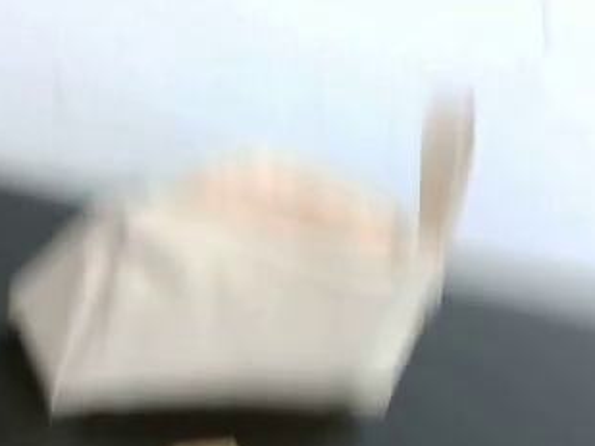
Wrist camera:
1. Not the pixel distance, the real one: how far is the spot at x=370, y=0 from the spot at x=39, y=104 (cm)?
19.1 cm.
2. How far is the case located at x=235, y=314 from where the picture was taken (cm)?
50.4 cm.
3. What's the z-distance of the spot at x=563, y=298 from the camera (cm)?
83.2 cm.
